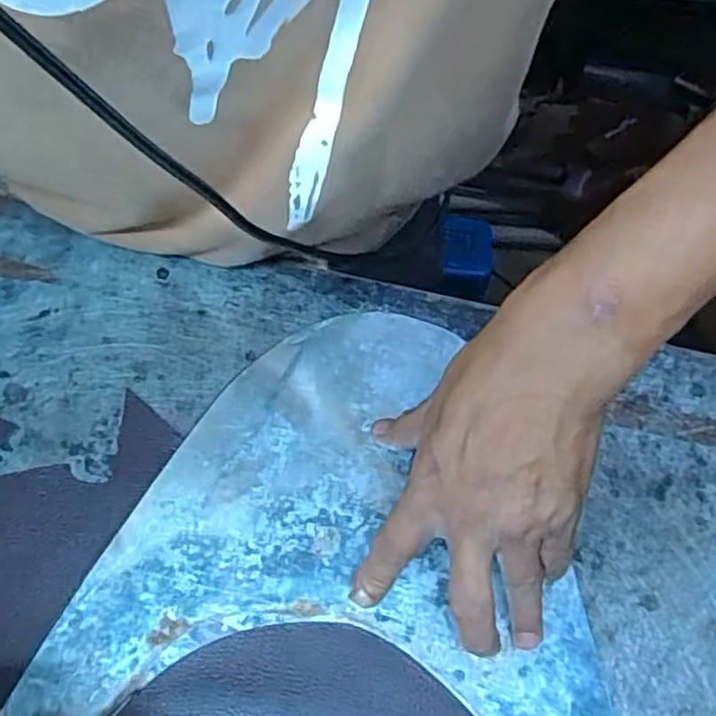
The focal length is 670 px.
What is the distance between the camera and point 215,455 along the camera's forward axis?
369 millimetres

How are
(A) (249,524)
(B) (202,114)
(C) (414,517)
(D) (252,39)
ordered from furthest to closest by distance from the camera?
(A) (249,524)
(C) (414,517)
(B) (202,114)
(D) (252,39)

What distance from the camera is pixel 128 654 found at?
0.314m

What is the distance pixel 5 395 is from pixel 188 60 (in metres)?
0.230

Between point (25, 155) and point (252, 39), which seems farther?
point (25, 155)

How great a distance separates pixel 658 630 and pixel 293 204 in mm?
286

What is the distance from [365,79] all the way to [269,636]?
10.12 inches

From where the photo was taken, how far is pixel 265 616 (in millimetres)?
330

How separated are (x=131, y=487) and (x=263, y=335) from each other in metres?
0.117

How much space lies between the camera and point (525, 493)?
279 millimetres

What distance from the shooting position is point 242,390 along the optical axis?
1.279 feet

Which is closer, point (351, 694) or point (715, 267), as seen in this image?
point (715, 267)

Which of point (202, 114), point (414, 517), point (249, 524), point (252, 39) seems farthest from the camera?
point (249, 524)

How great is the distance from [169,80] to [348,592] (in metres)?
0.245

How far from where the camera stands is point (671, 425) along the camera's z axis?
15.74 inches

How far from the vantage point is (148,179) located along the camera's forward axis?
0.995ft

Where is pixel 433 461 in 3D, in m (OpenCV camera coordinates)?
(0.033, 0.046, 0.294)

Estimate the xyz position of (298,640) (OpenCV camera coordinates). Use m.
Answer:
(-0.030, 0.144, 0.327)

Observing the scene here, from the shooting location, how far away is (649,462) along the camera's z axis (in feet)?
1.276

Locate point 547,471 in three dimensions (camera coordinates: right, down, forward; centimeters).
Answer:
(7.8, 4.7, 27.6)

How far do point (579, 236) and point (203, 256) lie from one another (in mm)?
217

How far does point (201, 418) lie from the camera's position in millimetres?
379

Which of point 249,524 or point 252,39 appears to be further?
point 249,524
